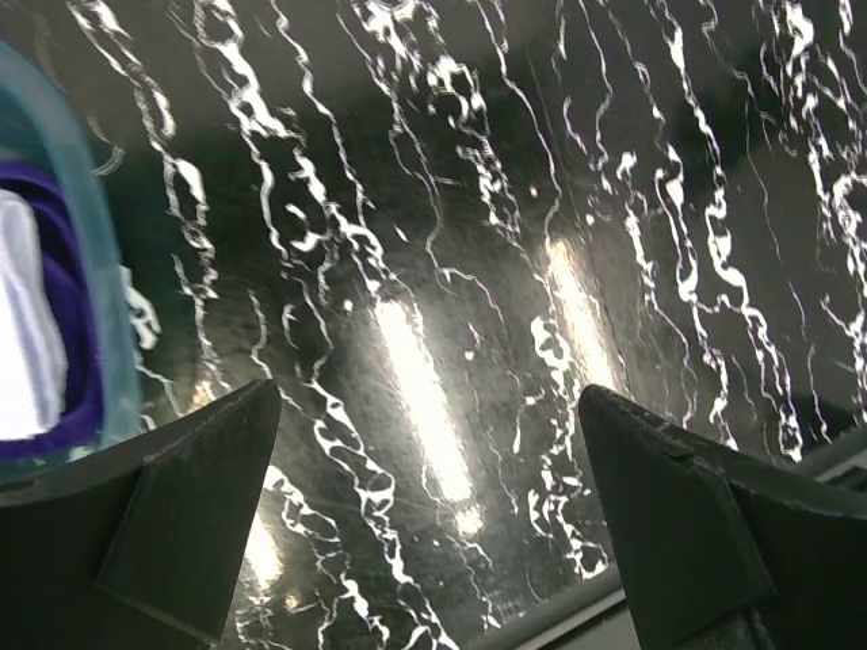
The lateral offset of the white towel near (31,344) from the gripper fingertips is 7.5 in to the left.
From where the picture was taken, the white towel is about 9.8 in away.
